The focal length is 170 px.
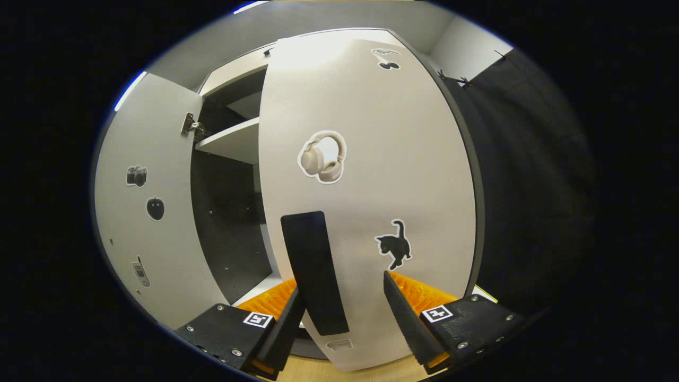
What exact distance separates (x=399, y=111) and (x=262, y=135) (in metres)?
0.148

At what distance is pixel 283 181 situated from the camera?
0.495 feet

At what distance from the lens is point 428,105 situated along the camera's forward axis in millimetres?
156

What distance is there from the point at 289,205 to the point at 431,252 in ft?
0.506

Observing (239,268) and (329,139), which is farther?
(239,268)

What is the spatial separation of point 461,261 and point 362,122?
0.701ft

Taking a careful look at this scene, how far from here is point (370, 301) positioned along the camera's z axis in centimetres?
14.9

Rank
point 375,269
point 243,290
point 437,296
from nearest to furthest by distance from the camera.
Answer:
point 437,296
point 375,269
point 243,290

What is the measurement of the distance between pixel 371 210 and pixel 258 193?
47.5 cm

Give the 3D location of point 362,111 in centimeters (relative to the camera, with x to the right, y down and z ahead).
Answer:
(2.3, -9.8, 15.4)

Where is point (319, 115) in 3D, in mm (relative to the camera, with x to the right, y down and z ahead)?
(-21, -91, 154)

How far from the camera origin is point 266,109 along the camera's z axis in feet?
0.502

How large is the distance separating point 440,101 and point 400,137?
96 millimetres

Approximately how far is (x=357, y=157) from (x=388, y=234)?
8.7 centimetres

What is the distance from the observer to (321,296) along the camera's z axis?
0.122 meters

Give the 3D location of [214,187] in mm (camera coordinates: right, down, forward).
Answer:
(-299, -22, 320)

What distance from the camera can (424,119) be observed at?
155 millimetres

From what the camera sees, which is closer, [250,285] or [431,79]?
[431,79]

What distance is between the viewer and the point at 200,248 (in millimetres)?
237

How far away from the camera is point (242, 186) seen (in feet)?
1.470

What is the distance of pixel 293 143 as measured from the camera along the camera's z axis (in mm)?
152

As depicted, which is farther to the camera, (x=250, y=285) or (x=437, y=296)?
(x=250, y=285)

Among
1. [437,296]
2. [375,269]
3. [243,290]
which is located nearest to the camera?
[437,296]
